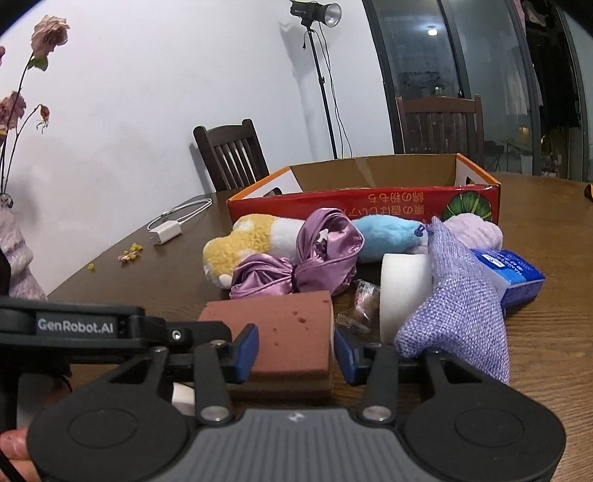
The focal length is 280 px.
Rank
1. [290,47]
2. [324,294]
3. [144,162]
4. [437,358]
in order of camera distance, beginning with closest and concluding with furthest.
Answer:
[437,358]
[324,294]
[144,162]
[290,47]

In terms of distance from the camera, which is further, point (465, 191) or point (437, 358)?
point (465, 191)

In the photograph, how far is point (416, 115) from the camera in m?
1.018

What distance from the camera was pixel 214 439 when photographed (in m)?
0.045

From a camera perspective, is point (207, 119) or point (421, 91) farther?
point (421, 91)

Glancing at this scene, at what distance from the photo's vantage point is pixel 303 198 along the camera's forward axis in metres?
0.302

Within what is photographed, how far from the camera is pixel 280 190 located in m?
0.468

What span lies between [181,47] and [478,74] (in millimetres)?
1849

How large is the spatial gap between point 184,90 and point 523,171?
2.246m

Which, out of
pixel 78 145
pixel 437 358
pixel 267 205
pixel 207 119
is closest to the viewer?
pixel 437 358

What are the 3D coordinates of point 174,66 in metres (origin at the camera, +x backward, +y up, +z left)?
(-0.698, 0.700, 0.428)

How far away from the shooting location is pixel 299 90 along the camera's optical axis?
5.442 feet

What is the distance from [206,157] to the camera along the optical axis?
2.761 feet

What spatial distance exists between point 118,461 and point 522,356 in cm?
21.0

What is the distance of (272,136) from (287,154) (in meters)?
0.193

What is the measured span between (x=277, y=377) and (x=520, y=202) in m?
0.463

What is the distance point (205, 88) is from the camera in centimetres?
86.7

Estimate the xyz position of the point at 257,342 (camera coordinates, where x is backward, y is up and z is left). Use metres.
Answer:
(-0.129, -0.035, 0.019)

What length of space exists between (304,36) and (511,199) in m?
1.777

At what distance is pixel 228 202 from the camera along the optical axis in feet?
1.111

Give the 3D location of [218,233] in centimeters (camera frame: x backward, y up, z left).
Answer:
(-45.8, 6.0, 13.6)

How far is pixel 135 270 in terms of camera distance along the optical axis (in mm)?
407

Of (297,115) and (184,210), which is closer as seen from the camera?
(184,210)
